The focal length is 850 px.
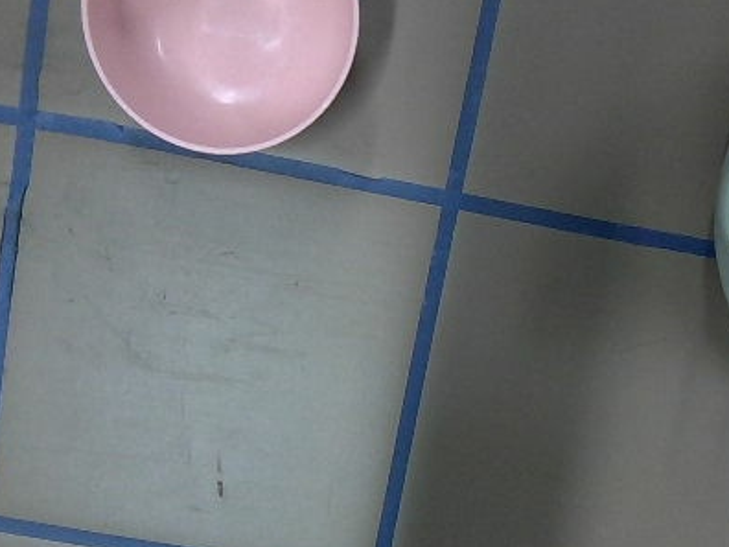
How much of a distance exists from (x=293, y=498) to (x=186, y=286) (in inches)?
5.51

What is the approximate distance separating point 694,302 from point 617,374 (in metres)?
0.06

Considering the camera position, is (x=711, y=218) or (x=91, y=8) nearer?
(x=91, y=8)

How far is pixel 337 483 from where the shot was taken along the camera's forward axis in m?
0.51

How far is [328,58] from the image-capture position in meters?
0.45

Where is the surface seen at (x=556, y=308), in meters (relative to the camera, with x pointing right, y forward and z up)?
(0.113, 0.491, -0.020)

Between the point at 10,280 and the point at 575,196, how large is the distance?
0.33 meters

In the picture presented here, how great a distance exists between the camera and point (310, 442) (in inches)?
19.85

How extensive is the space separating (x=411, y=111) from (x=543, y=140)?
0.08m

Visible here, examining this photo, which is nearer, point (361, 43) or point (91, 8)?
point (91, 8)

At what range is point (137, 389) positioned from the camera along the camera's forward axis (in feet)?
1.66

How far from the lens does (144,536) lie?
513 mm

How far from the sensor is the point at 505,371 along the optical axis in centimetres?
49.6

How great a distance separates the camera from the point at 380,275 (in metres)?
0.49

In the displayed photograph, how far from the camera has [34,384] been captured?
508 millimetres

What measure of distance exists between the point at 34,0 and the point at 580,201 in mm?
321

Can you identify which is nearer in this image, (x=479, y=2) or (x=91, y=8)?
(x=91, y=8)

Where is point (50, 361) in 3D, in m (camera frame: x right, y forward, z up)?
(-0.180, 0.506, -0.052)

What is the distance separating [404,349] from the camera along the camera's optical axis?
19.57 inches

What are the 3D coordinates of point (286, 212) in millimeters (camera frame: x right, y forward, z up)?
(-44, 493, 34)
